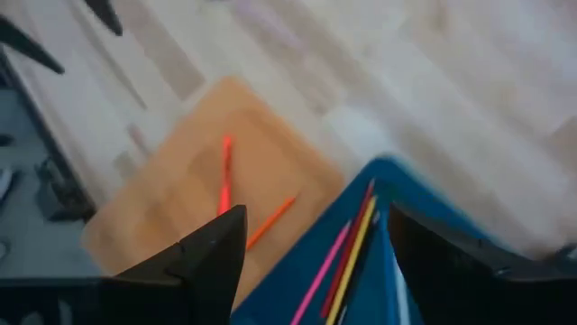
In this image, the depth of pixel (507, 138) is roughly 13.2 inches.
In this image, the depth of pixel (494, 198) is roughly 12.8 inches.
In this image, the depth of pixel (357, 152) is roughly 14.2 inches.
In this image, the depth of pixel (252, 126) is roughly 15.2 inches.
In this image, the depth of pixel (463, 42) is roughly 14.2 inches.
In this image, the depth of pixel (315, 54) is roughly 15.4 inches.
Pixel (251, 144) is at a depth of 15.1 inches.
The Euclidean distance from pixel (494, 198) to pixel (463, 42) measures 7.6 inches.
